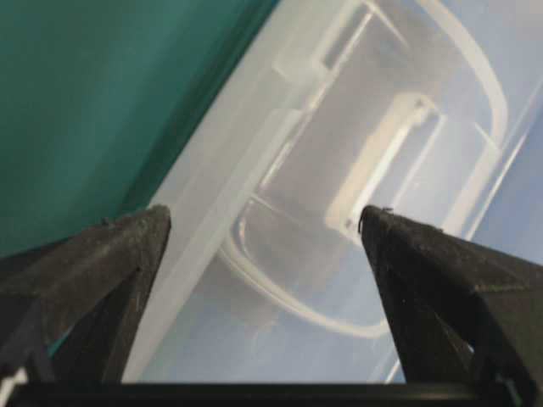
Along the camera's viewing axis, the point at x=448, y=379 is 12.0 cm out.
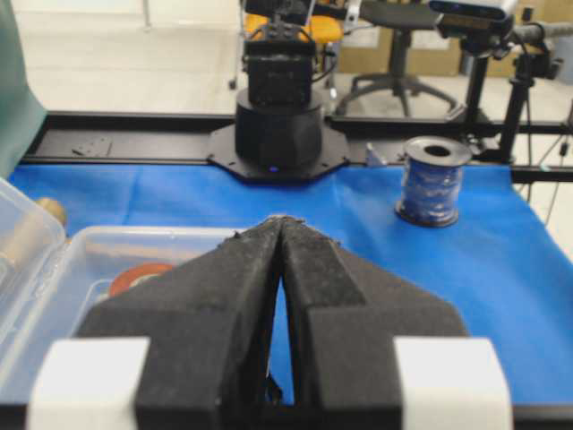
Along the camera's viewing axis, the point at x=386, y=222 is 66.9 cm out.
